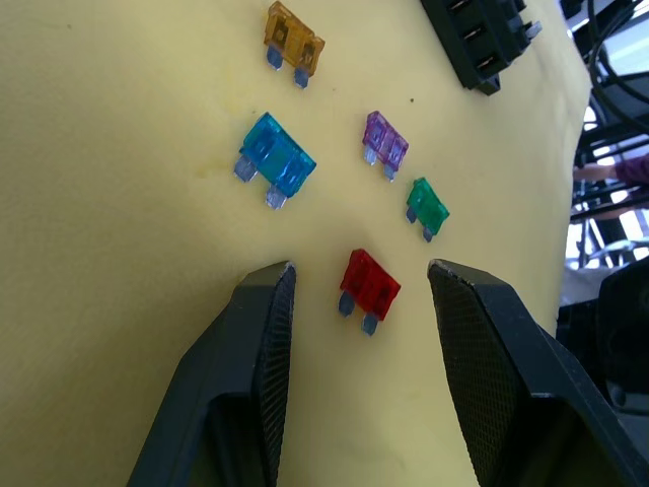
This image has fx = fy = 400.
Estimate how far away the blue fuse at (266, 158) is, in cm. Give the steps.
Real span ≈ 1.9 cm
Opposite edges: (245, 138), (298, 190)
Span in pixels = sqrt((298 - 245)^2 + (190 - 138)^2) = 74 px
Distance = focal length * real span / span in pixels = 400 * 1.9 / 74 = 10.3 cm
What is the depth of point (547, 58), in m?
0.356
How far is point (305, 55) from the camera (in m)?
0.119
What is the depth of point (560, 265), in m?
0.225
